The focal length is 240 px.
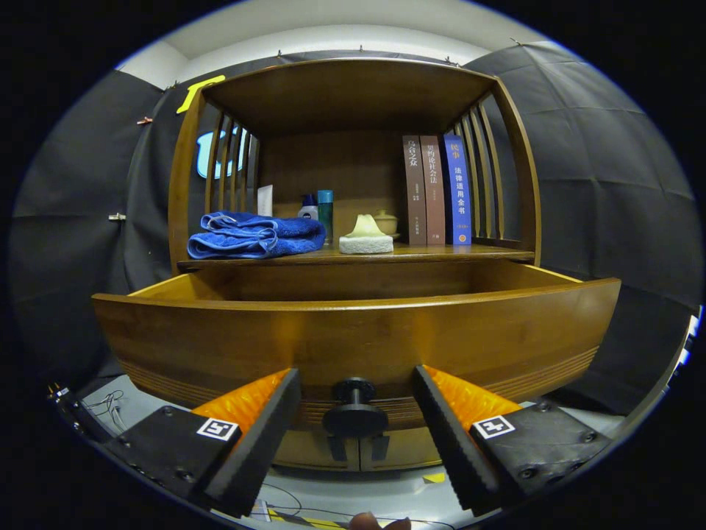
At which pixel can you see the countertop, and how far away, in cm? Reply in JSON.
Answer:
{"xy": [441, 254], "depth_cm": 27.7}

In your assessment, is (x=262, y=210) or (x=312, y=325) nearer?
(x=312, y=325)

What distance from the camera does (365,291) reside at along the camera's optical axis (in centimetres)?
44.3

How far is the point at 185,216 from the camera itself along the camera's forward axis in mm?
304

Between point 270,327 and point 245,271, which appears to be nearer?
point 270,327

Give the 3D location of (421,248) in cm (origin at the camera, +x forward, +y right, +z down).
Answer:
(36.9, 10.8, -3.1)

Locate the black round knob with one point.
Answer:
(354, 408)

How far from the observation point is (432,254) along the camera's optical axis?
27.7 centimetres

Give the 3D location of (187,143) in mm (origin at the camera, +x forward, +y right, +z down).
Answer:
(269, -269, -230)

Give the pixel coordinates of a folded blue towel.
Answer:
[254, 235]

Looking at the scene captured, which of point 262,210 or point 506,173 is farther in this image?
point 506,173

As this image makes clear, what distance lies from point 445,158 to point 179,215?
1.634 ft

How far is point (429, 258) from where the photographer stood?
0.276 metres

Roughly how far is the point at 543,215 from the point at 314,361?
972 mm

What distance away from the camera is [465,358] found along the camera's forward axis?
0.436 ft

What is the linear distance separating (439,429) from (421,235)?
423 mm

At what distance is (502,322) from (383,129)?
65.2cm

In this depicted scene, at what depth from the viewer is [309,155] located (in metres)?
0.591

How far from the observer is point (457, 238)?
0.441 m

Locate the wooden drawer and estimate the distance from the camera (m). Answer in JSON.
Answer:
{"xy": [353, 338], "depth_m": 0.130}

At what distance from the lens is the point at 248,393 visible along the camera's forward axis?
0.099 meters

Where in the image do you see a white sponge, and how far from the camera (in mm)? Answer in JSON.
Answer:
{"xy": [365, 236], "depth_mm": 308}
